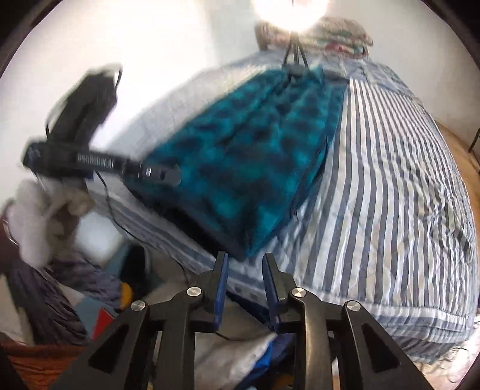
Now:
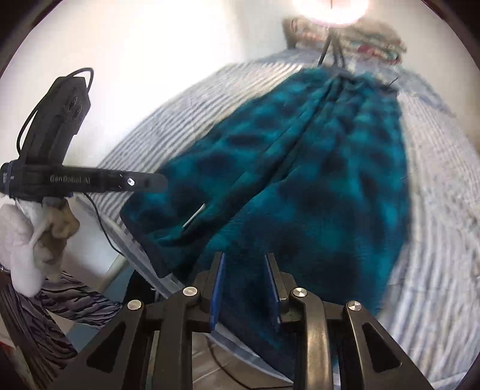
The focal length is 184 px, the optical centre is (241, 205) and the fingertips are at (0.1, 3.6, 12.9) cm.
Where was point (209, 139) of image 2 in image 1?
[183, 128]
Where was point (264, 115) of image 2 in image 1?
[224, 109]
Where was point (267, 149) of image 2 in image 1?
[222, 130]
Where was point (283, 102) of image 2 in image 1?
[238, 98]
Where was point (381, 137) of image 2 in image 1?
[310, 113]
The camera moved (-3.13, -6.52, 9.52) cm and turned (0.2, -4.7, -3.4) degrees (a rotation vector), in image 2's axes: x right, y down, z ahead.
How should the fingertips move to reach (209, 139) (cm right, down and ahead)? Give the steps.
Same point in image 1: (183, 128)
Lens distortion: too large to triangulate
Estimated depth ≈ 24.0 cm
Right of the camera ≈ -4.5 cm
Down from the camera ≈ -9.2 cm
Offset = (right, down, depth) - fingertips = (-4.5, -9.2, 24.0) - (0.1, 3.6, 12.9) = (-4.6, -12.8, 11.1) cm
Between the fingers? no
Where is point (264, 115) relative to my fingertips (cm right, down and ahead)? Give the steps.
Same point in image 1: (224, 109)
Lens distortion: too large to triangulate
Estimated depth ≈ 24.3 cm
Right of the camera ≈ 3.3 cm
Down from the camera ≈ -13.1 cm
Offset = (right, down, depth) - fingertips = (3.3, -13.1, 24.3) - (0.1, 3.6, 12.9) = (3.2, -16.7, 11.4) cm
Between the fingers? no
